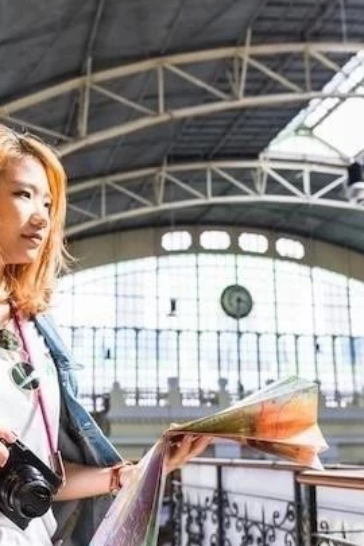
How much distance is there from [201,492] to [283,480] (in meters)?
1.52

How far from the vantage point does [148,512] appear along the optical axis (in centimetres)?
108

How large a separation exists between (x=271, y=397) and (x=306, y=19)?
11621mm

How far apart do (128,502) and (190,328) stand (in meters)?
22.8

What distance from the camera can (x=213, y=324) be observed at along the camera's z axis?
24011mm

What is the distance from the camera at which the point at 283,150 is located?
57.6 ft

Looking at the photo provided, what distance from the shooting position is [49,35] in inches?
368

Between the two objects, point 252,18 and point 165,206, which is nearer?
point 252,18

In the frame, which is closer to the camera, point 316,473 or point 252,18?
point 316,473

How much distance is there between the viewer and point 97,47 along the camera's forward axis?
1047cm

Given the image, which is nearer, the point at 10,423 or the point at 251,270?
the point at 10,423

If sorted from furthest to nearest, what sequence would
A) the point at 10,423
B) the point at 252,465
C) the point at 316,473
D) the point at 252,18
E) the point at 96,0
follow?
the point at 252,18, the point at 96,0, the point at 252,465, the point at 316,473, the point at 10,423

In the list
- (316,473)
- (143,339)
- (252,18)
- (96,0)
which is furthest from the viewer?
(143,339)

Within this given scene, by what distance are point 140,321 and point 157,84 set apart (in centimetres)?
1171

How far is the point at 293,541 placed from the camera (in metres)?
3.48

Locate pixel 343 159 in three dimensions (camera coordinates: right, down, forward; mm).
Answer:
(3663, -2578, 17199)

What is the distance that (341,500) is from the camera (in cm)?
321

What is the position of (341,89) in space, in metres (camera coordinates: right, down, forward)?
(2.96, -3.40, 14.00)

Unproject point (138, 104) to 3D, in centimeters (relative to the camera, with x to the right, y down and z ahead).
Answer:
(-75, -290, 1283)

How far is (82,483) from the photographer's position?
4.04 feet

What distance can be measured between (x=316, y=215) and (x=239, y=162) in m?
7.11

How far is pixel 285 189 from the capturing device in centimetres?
2100

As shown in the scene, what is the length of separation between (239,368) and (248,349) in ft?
2.42
